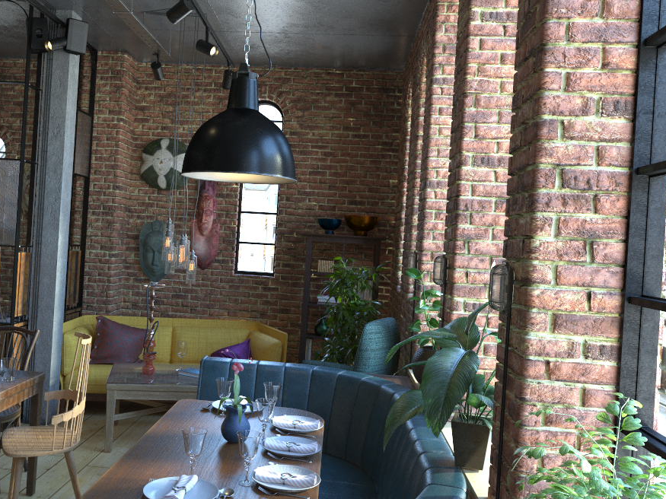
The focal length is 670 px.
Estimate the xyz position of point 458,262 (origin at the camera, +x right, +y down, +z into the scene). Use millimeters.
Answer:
(562, 59, 3101)

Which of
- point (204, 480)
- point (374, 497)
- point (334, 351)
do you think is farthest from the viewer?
point (334, 351)

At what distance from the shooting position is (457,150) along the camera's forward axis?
10.3ft

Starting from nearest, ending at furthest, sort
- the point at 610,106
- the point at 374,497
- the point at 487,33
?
the point at 610,106
the point at 487,33
the point at 374,497

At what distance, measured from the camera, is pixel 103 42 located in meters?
6.03

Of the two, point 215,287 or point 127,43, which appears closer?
point 127,43

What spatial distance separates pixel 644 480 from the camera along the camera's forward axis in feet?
5.92

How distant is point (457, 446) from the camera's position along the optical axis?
246 centimetres

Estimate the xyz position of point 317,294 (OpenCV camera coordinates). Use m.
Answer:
(-0.16, 0.45, 6.66)

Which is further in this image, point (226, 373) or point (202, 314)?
point (202, 314)

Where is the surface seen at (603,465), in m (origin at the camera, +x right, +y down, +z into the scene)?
(0.53, 0.43, 1.40)

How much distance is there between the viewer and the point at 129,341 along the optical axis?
5913 mm

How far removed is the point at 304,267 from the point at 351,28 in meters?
2.36

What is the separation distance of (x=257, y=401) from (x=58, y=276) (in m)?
2.85

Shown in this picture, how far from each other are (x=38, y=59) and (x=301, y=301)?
128 inches

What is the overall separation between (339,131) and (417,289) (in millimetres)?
2723

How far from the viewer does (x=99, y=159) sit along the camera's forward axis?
6.30m

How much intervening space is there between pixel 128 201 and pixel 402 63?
9.88ft

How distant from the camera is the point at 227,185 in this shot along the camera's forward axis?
21.9 ft

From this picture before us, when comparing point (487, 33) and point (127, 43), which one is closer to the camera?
point (487, 33)

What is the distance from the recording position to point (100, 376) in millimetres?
5560

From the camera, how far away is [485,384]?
8.03ft

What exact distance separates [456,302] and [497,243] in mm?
323
